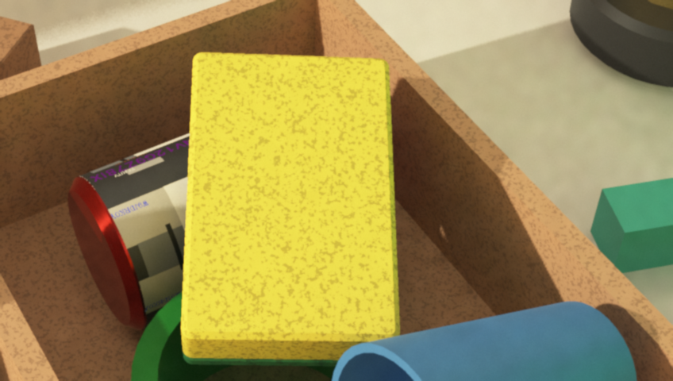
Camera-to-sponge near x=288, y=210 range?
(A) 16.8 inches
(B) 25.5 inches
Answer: (A) 16.8 inches
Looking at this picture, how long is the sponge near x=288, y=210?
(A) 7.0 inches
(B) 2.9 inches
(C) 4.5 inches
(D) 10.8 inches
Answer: (C) 4.5 inches
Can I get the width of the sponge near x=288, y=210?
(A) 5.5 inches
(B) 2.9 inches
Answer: (B) 2.9 inches
